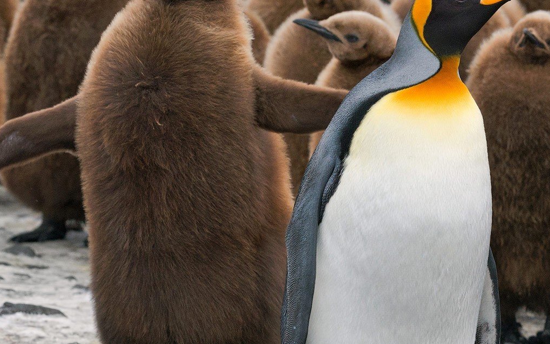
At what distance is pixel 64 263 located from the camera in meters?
11.8

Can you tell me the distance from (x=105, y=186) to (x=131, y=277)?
285mm

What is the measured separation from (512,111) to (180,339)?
3.29 metres

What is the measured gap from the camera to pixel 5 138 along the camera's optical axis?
752 cm

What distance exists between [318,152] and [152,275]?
0.93 metres

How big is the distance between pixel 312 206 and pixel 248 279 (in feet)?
3.29

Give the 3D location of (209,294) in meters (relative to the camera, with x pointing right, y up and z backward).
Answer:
(-0.19, -0.35, -7.05)

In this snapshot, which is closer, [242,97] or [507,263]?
[242,97]

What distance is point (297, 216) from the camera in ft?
20.5

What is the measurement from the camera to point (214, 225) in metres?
7.06

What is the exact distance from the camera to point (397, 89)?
6.12m

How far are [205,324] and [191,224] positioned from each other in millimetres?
286

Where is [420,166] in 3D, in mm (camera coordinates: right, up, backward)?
(350, 13, -6002)

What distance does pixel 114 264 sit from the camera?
23.5 ft

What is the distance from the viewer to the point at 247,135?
7227 mm

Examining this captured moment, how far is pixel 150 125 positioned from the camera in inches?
279

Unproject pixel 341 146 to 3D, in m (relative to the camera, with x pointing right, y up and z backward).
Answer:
(0.17, 0.06, -6.23)

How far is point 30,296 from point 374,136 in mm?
4372

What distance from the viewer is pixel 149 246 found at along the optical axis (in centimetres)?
705

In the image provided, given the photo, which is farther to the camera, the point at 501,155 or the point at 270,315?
the point at 501,155

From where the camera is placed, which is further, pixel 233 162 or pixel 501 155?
pixel 501 155

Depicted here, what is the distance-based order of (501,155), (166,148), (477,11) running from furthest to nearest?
1. (501,155)
2. (166,148)
3. (477,11)

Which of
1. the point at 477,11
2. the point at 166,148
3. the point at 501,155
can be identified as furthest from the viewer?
the point at 501,155
